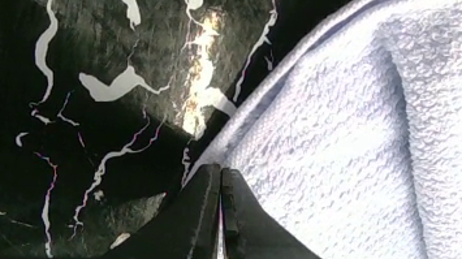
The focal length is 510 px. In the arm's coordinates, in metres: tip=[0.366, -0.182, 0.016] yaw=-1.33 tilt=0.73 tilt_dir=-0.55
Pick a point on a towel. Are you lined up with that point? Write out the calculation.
Towel: pixel (392, 143)
Going straight down, the gripper lands at: (207, 174)
Error right in the image ≈ 0.069 m
Error up in the image ≈ -0.003 m
Image right, in the arm's axes = (cos(yaw), sin(yaw)) = (cos(-1.33), sin(-1.33)) = (0.238, -0.971)
Image up, in the arm's axes = (-sin(yaw), cos(yaw)) = (0.971, 0.238)
Move = error right × image right + error up × image up = 0.069 × (0.238, -0.971) + (-0.003) × (0.971, 0.238) = (0.014, -0.068) m
New position = tip + move = (0.366, -0.182) + (0.014, -0.068) = (0.380, -0.250) m
Distance to move = √(0.014² + (-0.068)²) = 0.069 m
Lined up (within 0.02 m)? 0.069 ≥ 0.02, so no
